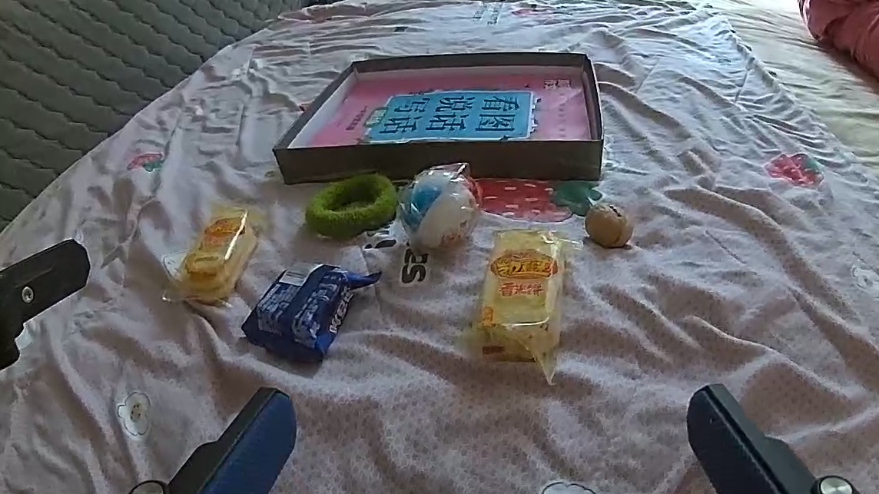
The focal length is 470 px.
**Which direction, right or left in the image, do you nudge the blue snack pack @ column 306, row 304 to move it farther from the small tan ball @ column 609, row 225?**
left

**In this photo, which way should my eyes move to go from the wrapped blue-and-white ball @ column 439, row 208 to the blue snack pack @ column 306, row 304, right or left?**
left

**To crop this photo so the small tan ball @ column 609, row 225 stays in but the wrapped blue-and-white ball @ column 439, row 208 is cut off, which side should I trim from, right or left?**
left

